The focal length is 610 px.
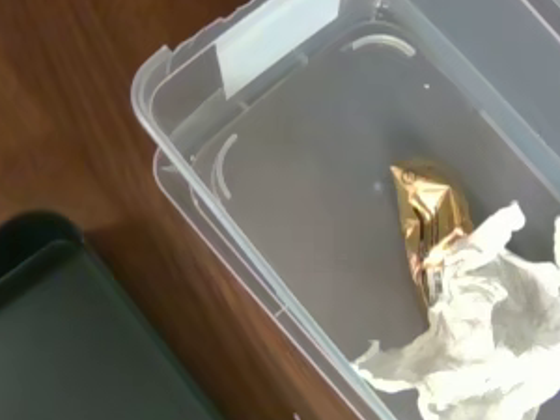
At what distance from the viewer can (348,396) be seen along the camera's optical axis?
0.34 meters

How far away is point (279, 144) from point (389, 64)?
86mm

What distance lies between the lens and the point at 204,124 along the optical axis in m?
0.35

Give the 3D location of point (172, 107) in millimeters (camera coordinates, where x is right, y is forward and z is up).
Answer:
(-52, 301, 49)

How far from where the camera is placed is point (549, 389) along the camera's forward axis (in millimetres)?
304

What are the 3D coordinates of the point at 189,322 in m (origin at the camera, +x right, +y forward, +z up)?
(-0.052, 0.345, -0.064)

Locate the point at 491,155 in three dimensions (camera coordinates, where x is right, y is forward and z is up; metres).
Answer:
(0.129, 0.371, 0.033)

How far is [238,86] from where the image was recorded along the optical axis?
1.138ft

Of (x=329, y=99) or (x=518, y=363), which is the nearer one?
(x=518, y=363)

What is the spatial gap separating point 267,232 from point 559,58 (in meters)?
0.18

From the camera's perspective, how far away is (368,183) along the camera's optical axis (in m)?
0.36

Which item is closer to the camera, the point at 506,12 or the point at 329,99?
the point at 506,12

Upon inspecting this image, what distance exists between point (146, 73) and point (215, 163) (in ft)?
0.35

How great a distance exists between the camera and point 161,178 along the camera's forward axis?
1.181 feet

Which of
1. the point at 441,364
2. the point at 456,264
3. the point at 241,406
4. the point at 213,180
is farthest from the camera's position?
the point at 213,180

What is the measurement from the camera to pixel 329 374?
0.34m

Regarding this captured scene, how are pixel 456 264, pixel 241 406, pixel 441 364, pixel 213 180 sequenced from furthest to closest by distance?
pixel 213 180
pixel 241 406
pixel 456 264
pixel 441 364

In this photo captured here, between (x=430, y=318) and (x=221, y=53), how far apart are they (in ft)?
0.56

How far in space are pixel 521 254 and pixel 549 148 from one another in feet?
0.22

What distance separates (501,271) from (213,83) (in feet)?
0.59

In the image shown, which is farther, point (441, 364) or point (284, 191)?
point (284, 191)

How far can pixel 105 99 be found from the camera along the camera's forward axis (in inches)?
14.59

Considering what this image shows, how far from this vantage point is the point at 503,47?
1.108ft
